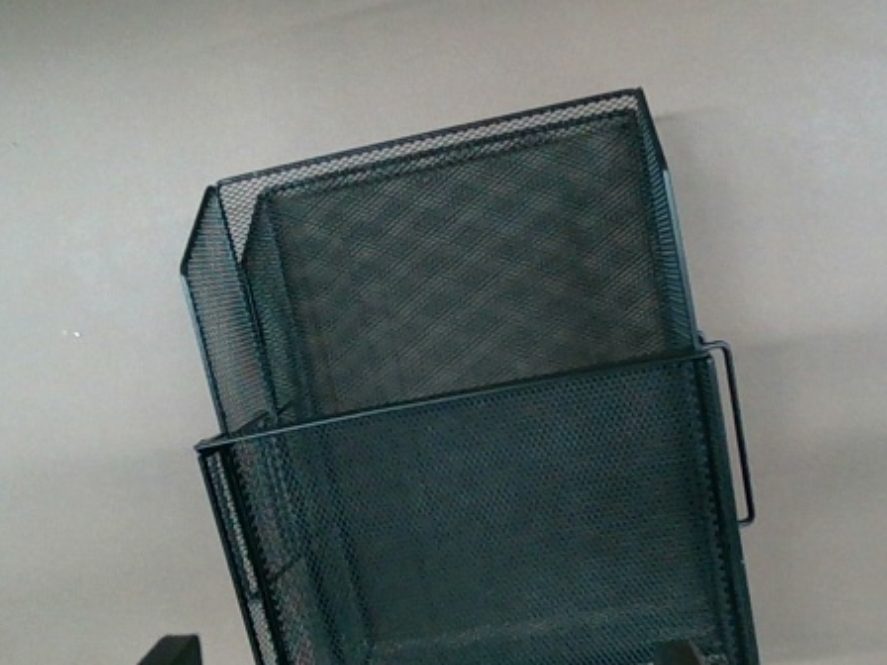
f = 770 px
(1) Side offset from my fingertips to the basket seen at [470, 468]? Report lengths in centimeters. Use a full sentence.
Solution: The side offset from the fingertips to the basket works out to 0.3cm to the right.
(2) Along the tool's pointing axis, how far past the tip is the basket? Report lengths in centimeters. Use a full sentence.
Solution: For the fingertips to be even with the basket, the arm must advance 34.7cm.
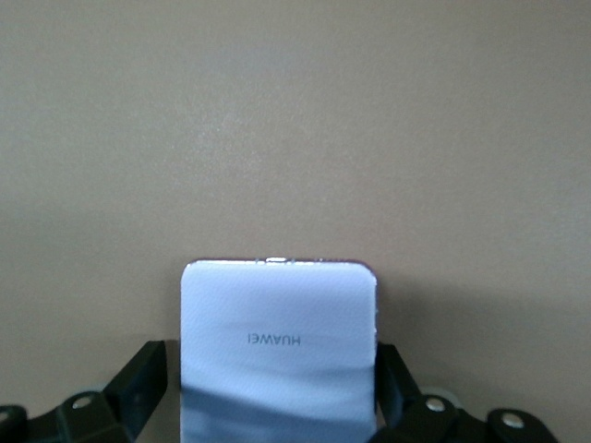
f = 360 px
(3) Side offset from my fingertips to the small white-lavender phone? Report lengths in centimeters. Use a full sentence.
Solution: The side offset from the fingertips to the small white-lavender phone works out to 0.4cm to the right.
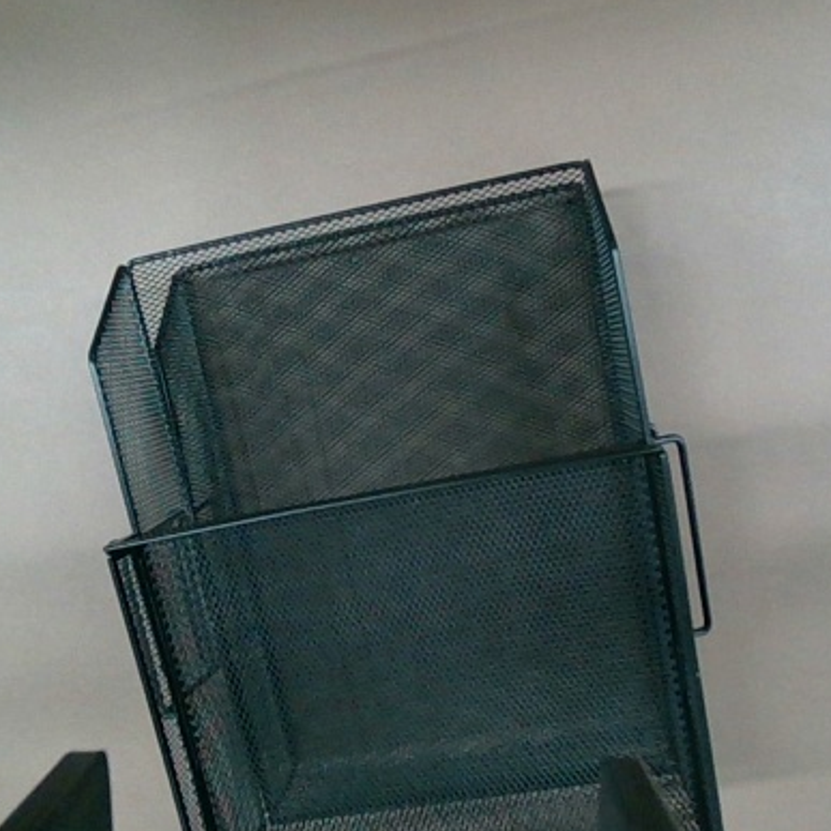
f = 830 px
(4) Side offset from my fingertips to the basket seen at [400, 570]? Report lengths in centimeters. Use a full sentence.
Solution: The side offset from the fingertips to the basket works out to 0.3cm to the right.
